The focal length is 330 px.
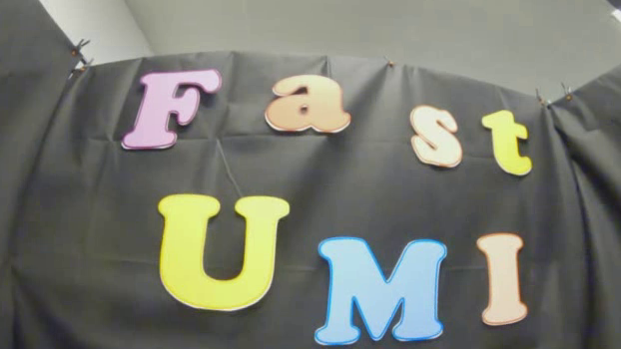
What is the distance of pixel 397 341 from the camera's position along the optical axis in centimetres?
70.0

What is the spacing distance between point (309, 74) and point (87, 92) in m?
0.812

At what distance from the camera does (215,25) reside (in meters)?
2.236

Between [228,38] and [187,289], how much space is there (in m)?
2.342

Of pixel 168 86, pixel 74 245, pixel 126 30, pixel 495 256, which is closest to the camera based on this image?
pixel 74 245

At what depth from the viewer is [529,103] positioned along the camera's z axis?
1120mm

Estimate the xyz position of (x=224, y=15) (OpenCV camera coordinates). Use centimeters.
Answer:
(-63.1, -145.1, 215.0)

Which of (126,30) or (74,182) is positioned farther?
(126,30)

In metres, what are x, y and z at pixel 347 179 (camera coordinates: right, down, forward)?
(0.103, 0.015, 0.879)

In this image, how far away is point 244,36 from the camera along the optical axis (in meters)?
2.341

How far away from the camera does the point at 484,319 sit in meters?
0.731

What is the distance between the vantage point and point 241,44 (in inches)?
94.92

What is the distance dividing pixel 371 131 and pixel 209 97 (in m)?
0.530

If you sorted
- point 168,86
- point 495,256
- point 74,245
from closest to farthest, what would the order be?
point 74,245 → point 495,256 → point 168,86

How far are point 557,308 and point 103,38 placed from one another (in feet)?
9.462

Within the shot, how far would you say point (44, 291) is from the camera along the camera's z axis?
23.69 inches

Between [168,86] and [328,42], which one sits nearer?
[168,86]

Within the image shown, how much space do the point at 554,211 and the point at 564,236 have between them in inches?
4.21

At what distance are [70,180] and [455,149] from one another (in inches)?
47.68

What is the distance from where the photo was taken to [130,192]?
31.59 inches

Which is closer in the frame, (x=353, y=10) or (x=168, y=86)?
(x=168, y=86)

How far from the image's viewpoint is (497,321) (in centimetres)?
72.7

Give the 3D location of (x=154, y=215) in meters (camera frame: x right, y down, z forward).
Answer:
(-0.421, 0.112, 0.782)
